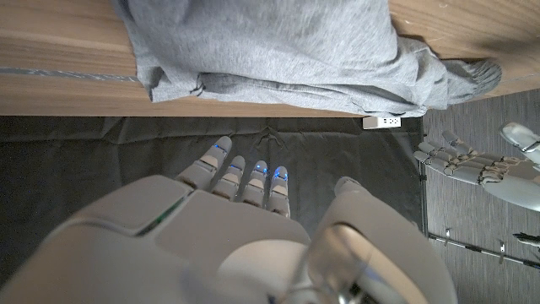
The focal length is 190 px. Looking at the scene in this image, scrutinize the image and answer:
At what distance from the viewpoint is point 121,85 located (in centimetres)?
26.4

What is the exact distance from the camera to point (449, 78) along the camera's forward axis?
25.9 cm

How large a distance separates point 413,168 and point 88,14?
111.7 cm

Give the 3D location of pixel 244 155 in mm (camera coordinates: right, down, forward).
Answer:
(-67, -2, 559)

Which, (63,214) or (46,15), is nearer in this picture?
(46,15)

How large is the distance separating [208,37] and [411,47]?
0.193 m

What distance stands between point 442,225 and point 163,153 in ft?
7.203

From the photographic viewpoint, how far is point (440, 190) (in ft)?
5.310

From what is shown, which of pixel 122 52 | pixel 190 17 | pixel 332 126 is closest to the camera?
pixel 190 17

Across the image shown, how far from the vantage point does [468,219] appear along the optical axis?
1502 mm

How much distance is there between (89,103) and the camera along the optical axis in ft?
1.087

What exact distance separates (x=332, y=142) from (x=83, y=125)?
2.378 ft

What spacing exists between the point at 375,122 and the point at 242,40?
0.742m

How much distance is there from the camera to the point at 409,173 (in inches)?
34.40

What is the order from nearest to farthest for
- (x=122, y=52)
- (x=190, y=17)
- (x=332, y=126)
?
1. (x=190, y=17)
2. (x=122, y=52)
3. (x=332, y=126)

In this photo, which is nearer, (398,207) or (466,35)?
(466,35)

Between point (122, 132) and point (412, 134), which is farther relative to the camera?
point (412, 134)

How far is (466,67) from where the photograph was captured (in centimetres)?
25.9

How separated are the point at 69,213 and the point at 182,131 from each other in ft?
0.938

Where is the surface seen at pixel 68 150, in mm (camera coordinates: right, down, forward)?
(-431, -12, 408)

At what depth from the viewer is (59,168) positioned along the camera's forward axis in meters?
0.402

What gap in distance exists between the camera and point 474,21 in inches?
6.73

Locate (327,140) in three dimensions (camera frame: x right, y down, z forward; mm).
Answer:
(230, -56, 702)
